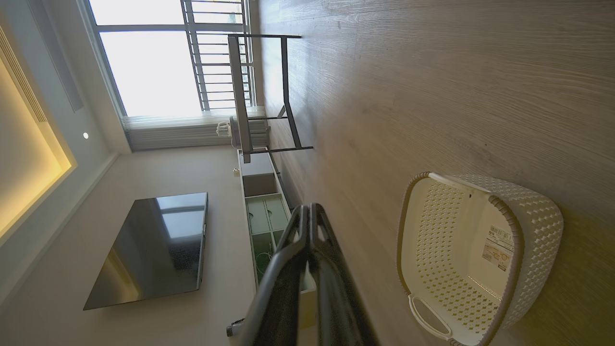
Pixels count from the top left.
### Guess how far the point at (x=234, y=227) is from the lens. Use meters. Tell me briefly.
Looking through the camera, the point at (x=234, y=227) is about 2.177m away.

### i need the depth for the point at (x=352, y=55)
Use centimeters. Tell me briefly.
From where the picture was taken, the point at (x=352, y=55) is about 109.6cm away.

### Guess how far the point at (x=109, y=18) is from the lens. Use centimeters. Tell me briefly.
From the viewpoint of this photo, the point at (x=109, y=18) is 302.2cm away.

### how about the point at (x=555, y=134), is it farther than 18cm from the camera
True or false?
True

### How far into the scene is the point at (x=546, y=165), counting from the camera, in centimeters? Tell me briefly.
The point at (x=546, y=165) has a depth from the camera of 38.0cm.

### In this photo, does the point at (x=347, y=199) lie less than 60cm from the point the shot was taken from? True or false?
False

